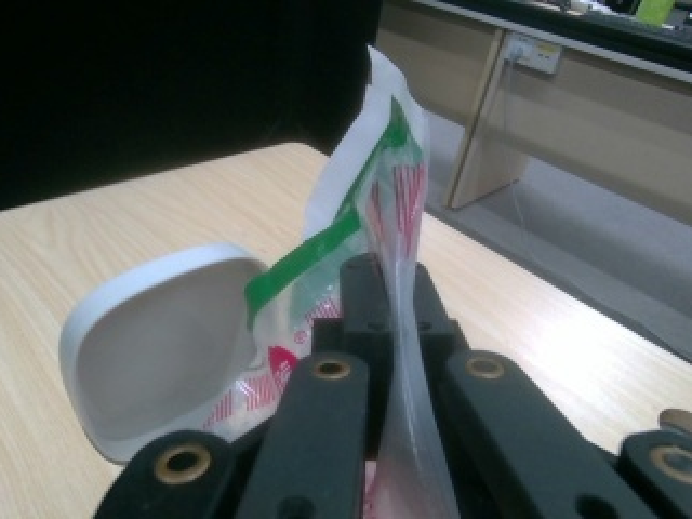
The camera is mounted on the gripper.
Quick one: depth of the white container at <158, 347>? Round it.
Roughly 0.15 m.
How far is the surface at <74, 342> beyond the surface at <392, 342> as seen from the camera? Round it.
I'd say 0.05 m.
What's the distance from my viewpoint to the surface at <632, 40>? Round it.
It's roughly 1.04 m from the lens.
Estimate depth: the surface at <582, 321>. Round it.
The camera is 0.44 m from the surface at <582, 321>.
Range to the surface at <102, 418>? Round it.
Approximately 0.15 m.
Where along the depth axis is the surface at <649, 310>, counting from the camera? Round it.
Around 1.60 m.
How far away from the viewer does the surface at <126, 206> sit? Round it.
I'd say 0.48 m.
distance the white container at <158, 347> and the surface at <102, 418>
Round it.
Around 0.03 m, point to point.
